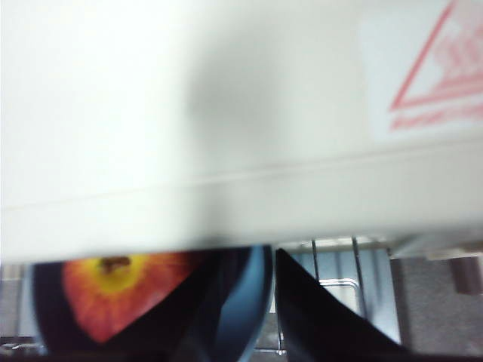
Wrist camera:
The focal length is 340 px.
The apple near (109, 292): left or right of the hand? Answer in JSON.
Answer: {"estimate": "left"}
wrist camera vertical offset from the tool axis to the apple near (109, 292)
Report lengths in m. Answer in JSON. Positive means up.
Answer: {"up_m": -0.013}
